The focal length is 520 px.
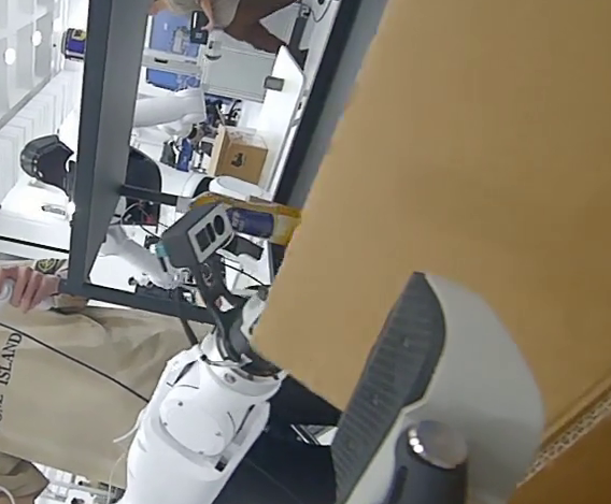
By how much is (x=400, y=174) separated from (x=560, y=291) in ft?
0.213

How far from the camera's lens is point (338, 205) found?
8.91 inches

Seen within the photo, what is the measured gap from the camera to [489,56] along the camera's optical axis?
0.182 metres

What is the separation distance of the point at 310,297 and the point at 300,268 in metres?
0.014

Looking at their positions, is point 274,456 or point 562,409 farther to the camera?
point 274,456

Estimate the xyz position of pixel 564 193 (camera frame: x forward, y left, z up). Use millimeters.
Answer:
(186, -78, 17)

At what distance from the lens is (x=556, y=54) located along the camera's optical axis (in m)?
0.174

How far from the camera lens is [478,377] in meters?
0.086

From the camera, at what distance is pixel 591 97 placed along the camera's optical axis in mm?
173

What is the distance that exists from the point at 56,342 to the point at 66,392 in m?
0.093

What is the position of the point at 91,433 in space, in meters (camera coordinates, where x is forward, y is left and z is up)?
(0.837, 0.368, -0.330)

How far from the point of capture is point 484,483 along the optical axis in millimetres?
83

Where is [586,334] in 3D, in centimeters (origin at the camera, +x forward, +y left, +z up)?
(19.4, -8.9, -2.8)

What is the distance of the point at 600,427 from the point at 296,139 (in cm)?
76.6

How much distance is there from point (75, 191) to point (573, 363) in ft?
1.937

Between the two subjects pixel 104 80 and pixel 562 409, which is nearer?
pixel 562 409

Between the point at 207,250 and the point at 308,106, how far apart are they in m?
0.519

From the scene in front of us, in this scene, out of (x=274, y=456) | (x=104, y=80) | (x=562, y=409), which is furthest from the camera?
(x=274, y=456)

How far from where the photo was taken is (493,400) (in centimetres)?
8.5

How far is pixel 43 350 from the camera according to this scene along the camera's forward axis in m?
0.854

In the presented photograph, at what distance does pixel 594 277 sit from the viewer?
0.616 feet

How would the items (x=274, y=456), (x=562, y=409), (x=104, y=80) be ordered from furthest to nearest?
1. (x=274, y=456)
2. (x=104, y=80)
3. (x=562, y=409)
